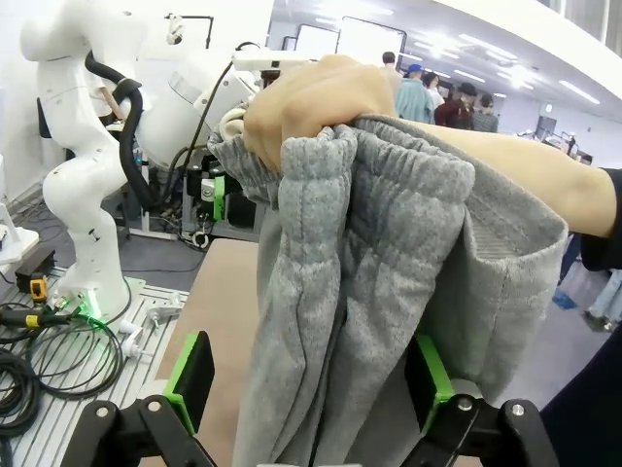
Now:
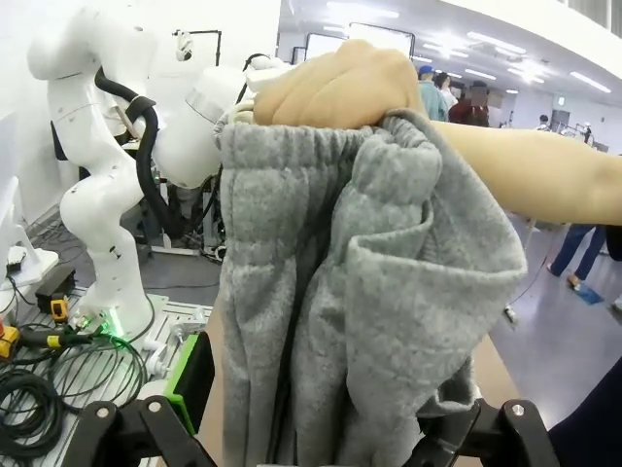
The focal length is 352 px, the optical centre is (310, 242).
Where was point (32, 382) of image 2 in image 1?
[11, 362]
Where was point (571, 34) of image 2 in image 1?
[564, 44]
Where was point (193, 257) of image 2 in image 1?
[171, 241]
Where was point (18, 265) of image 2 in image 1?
[1, 243]
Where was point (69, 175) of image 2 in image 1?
[52, 153]
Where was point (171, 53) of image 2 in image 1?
[161, 36]
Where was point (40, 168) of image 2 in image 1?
[24, 145]
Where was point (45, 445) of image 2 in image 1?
[21, 424]
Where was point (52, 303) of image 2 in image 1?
[32, 282]
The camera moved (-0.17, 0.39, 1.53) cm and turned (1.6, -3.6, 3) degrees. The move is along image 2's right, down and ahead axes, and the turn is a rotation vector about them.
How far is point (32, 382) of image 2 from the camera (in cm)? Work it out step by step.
Same point in image 1: (11, 362)
Lens distortion: too large to triangulate
Estimated depth ≈ 53.0 cm
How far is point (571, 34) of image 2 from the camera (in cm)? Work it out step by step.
Same point in image 1: (564, 44)
Lens distortion: too large to triangulate
Estimated depth ≈ 292.2 cm
